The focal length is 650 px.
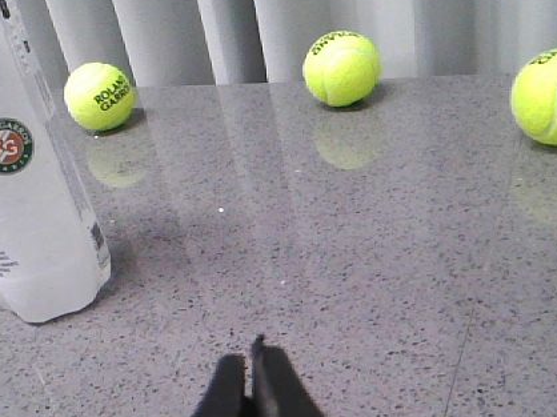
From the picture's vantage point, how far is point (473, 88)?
1.959 ft

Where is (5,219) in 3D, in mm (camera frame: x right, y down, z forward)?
(-149, 6, 353)

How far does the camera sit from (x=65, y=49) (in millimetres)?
802

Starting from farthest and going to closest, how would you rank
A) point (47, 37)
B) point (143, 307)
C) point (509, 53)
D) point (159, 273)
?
point (47, 37), point (509, 53), point (159, 273), point (143, 307)

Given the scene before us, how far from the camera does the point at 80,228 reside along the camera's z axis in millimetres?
375

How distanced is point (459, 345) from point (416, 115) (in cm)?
28.4

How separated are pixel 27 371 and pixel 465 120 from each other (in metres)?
0.38

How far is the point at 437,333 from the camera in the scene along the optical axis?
0.33m

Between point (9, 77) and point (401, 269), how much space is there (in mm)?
235

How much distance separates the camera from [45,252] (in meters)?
0.36

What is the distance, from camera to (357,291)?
0.37 metres

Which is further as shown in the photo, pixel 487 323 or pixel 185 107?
pixel 185 107

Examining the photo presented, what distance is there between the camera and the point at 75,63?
2.662 feet

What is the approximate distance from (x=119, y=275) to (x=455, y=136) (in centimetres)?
27.7

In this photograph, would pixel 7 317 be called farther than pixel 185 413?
Yes

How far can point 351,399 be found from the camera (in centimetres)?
30.5

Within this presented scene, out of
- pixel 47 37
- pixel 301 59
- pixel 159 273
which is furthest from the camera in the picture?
pixel 47 37

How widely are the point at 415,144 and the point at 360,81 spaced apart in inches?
3.73

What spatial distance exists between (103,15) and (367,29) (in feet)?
1.07

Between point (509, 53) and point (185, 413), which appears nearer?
point (185, 413)

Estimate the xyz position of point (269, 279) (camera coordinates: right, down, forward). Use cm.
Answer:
(-0.5, 4.3, 39.6)

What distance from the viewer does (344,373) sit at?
319 millimetres

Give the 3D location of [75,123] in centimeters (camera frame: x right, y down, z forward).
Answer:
(-21.8, -9.2, 69.7)
